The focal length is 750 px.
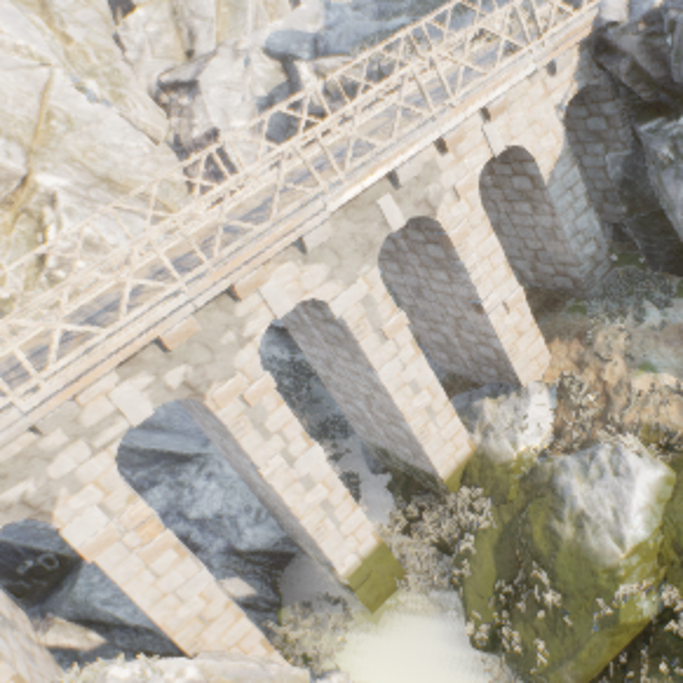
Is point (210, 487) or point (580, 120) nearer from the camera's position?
point (580, 120)

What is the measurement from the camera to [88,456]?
13.5 meters

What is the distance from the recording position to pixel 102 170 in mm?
29668

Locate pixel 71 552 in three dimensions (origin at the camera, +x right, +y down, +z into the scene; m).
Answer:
(-5.81, 4.74, 18.56)

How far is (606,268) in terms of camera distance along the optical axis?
732 inches

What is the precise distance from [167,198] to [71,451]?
1893cm

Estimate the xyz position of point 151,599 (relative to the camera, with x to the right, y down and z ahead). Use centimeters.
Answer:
(-322, 461, 1449)

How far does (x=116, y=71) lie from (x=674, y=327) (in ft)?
83.5

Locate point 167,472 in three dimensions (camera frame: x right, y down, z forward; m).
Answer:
(-4.23, 3.37, 20.69)

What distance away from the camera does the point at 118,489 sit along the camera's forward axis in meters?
13.9

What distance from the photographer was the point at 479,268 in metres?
16.6

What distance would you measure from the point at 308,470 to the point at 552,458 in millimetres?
5249

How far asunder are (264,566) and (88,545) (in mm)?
6540

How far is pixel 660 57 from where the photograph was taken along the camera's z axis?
51.4ft

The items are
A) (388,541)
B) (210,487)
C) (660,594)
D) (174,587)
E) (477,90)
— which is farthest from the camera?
(210,487)

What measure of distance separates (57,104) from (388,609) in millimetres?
22316

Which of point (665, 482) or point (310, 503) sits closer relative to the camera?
point (665, 482)

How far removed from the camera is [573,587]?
43.5ft

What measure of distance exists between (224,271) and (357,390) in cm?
537

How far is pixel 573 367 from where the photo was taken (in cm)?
1759

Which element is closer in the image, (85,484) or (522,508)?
(85,484)

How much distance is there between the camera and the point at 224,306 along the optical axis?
14.1m

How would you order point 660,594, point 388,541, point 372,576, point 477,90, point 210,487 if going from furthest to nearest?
point 210,487 → point 388,541 → point 372,576 → point 477,90 → point 660,594
